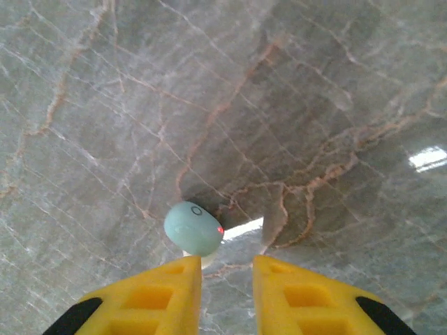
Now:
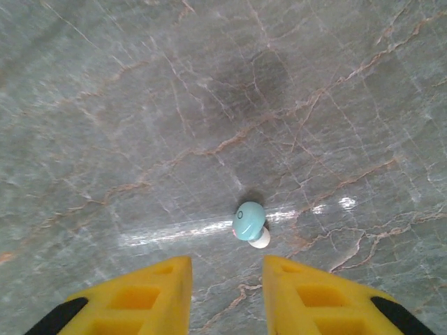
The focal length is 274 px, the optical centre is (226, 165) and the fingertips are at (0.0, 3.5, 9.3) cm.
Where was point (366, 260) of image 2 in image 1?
[307, 230]
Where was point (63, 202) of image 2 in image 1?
out of view
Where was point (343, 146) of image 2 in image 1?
[183, 54]
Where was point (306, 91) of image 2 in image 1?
out of view
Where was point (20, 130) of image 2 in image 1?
out of view
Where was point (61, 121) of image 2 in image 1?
out of view
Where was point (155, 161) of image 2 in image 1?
[5, 157]
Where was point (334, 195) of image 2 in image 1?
[211, 139]
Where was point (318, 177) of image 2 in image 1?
[175, 118]
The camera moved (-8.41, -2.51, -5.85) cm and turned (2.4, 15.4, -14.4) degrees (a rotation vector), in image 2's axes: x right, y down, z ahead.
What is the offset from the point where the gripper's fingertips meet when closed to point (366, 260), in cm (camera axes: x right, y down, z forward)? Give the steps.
In image 1: (307, 230)
Lens distortion: small
Without the rotation = (307, 230) rotated by (-2.4, -15.4, 14.4) degrees = (213, 248)
Shift in x = 213 - 366 = -153 px
Pixels from centre = 213 - 226 = -13 px
Depth = (focal length * move right - pixels from centre * move ahead) / shift = (274 * (-8.41) - (-13) * (-5.85)) / (-153) = (-2304.34 - 76.05) / (-153) = -2380.39 / (-153) = 15.6 cm
Right of the camera: about 8.1 cm
Down from the camera: about 5.5 cm
Offset = (right, down, depth) - fingertips = (8.1, 5.5, 15.6) - (0.0, 3.5, 9.3) = (8.1, 2.0, 6.3) cm
If I closed now, would that point be between the fingertips? no
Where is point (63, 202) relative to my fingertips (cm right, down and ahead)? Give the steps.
In image 1: out of view, so can't triangulate
Depth: about 16.3 cm
Right of the camera = (x - centre x) * depth / focal length = (63 - 226) * 16.3 / 274 = -9.7 cm
Down from the camera = (y - centre y) * depth / focal length = (202 - 165) * 16.3 / 274 = 2.2 cm
Offset = (right, down, depth) - fingertips = (-9.7, 2.2, 16.3) - (0.0, 3.5, 9.3) = (-9.7, -1.3, 7.0) cm
If I closed now, would that point be between the fingertips? no
